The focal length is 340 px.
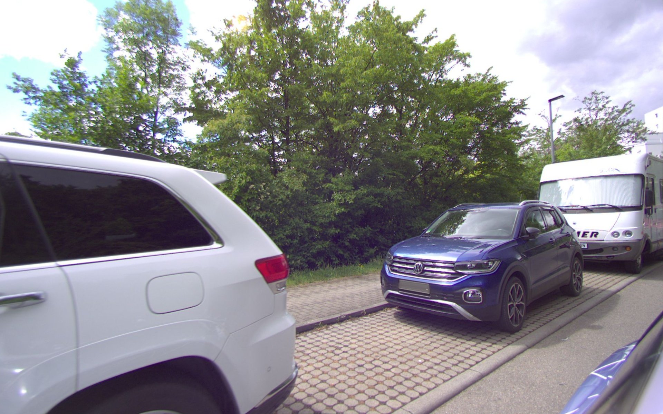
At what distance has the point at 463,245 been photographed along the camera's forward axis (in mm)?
4297

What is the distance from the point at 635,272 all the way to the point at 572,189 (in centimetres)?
215

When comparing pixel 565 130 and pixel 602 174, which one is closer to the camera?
pixel 602 174

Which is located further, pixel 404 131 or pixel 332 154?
pixel 404 131

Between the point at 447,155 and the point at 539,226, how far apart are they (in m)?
7.65

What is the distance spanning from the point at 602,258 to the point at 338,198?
6218 mm

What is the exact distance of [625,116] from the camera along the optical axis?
34.3 meters

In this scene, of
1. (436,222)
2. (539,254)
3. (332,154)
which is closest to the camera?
(539,254)

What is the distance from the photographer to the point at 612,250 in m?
7.50

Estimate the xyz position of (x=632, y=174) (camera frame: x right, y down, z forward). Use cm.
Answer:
(694, -63, 779)

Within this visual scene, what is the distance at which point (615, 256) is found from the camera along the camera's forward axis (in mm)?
7533

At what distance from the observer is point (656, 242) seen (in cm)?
773

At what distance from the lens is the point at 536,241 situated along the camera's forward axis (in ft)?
15.2

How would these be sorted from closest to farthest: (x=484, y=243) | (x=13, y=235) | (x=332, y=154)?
(x=13, y=235) < (x=484, y=243) < (x=332, y=154)

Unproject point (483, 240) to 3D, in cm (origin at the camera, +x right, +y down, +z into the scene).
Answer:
(197, 46, 432)

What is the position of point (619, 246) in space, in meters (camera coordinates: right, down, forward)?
(6.42, 0.92, 7.53)

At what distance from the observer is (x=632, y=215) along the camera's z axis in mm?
7373

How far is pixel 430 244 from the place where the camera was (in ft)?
14.8

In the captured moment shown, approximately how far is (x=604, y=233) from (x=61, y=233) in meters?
9.52

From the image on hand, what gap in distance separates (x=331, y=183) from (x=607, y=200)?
254 inches

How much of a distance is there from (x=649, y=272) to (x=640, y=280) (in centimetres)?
110

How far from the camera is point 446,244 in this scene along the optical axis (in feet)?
14.6

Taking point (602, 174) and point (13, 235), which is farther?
point (602, 174)
